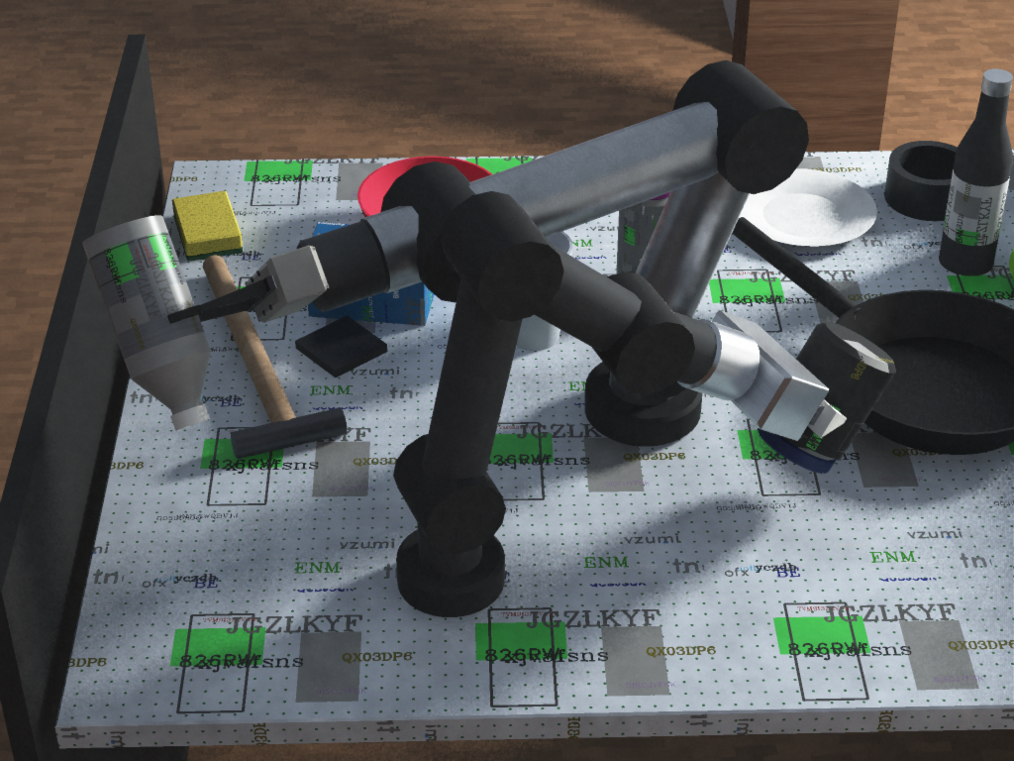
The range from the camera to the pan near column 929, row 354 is 2.01 metres.
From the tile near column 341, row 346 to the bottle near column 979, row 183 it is 0.70 metres.
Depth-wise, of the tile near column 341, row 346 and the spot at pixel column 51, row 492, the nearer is the spot at pixel column 51, row 492.
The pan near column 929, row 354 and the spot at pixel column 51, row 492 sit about 0.90 metres from each other.
